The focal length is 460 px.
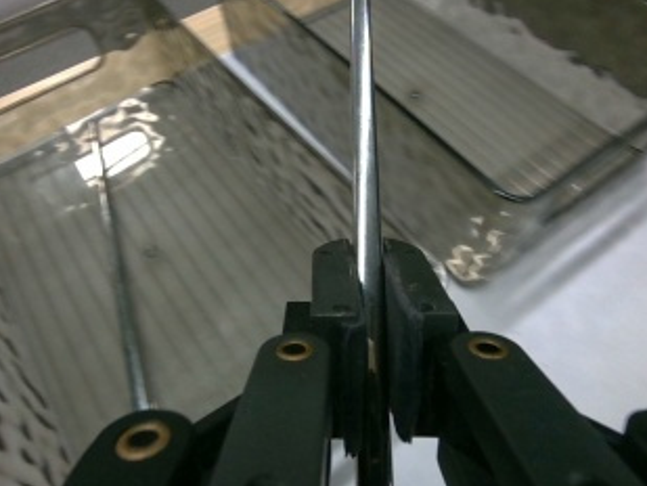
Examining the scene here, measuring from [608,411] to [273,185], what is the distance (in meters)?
0.20

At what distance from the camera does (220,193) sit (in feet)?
0.88

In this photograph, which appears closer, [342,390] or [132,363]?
[342,390]

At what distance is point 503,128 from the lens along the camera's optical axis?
28.7 cm

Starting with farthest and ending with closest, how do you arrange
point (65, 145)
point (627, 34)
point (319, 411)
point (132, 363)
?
point (65, 145), point (627, 34), point (132, 363), point (319, 411)

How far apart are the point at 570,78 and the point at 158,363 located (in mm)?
293

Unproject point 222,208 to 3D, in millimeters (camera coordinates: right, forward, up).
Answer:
(-58, 263, 20)

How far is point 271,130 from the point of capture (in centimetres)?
21.0

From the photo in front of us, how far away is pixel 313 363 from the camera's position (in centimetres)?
6.9

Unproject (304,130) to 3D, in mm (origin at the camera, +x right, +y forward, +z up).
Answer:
(-12, 296, 73)

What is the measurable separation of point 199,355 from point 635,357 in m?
0.20

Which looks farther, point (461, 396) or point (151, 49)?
point (151, 49)

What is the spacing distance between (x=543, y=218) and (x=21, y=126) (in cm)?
31.0

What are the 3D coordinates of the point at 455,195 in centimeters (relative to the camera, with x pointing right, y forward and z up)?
(5.6, 19.3, 2.0)

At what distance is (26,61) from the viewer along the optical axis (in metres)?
0.27

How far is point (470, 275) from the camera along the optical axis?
22.0 centimetres

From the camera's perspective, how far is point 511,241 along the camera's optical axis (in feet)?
0.66

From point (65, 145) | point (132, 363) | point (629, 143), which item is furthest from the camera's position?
point (65, 145)

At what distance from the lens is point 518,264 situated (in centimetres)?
23.6

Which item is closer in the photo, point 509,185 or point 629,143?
point 629,143

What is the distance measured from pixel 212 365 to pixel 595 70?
0.27 metres

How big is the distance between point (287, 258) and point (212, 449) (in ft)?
0.59

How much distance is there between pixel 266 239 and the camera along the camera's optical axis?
0.821 ft
